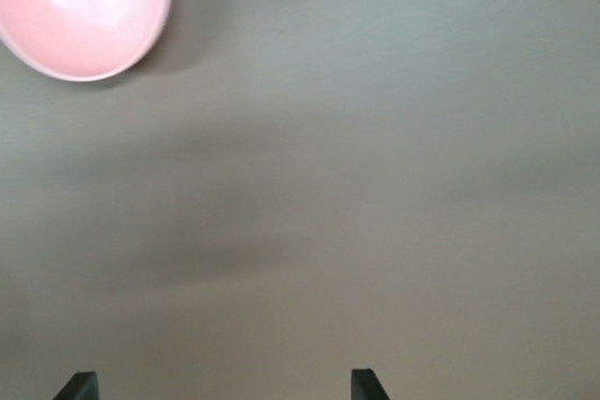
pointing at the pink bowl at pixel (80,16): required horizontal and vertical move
12.6 cm left and 20.0 cm up in the tool frame.
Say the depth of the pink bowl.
33.6 cm or so.
